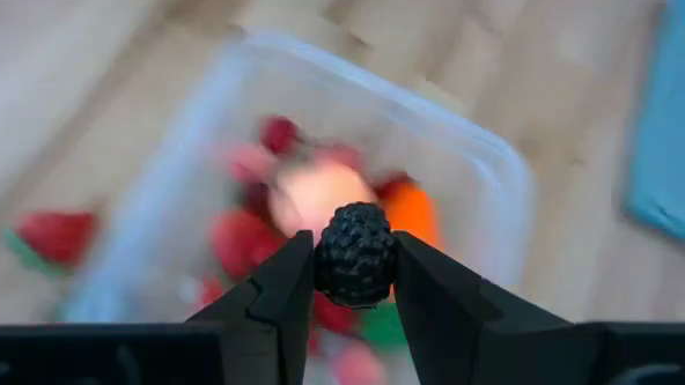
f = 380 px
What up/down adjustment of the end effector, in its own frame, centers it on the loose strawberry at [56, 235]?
down: 3.6cm

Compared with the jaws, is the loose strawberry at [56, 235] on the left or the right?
left

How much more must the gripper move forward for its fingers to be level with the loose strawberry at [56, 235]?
7.5cm

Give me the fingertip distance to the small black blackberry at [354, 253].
1.2cm

